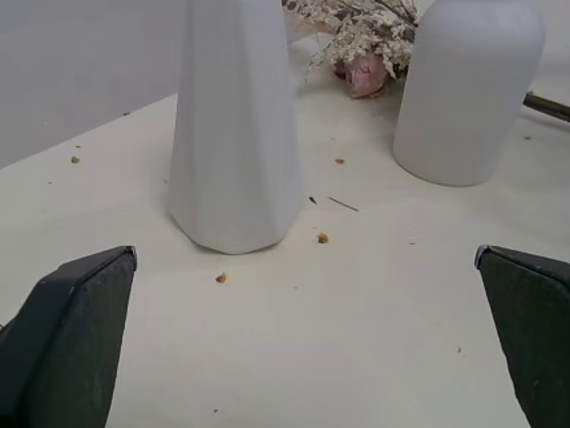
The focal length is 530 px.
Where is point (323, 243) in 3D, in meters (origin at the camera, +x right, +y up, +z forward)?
(0.023, -0.018, 0.314)

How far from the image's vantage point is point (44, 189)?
13.54 inches

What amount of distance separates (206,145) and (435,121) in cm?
16.0

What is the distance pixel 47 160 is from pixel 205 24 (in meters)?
0.199

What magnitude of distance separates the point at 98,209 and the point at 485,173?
26.0 cm

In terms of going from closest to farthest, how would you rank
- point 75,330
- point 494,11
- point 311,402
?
point 75,330, point 311,402, point 494,11

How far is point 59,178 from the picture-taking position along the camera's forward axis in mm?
354

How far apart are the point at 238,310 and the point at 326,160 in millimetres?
154

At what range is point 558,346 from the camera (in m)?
0.080

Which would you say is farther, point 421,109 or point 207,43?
point 421,109

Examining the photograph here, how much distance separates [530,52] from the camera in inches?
12.41

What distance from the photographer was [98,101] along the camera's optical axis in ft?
1.439

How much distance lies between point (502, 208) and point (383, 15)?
182mm

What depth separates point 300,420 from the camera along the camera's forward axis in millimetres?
226

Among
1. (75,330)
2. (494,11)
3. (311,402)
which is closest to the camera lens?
(75,330)

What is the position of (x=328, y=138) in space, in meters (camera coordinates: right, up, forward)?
(0.033, 0.057, 0.407)

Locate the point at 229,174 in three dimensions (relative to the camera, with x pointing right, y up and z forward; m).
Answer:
(-0.029, 0.020, 0.271)

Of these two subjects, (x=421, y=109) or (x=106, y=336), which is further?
(x=421, y=109)

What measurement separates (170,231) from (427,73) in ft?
0.615

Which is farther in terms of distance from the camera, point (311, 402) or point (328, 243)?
point (328, 243)

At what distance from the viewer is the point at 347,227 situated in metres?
0.328

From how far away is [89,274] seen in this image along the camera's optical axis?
0.081 metres

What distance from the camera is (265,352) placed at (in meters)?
0.253
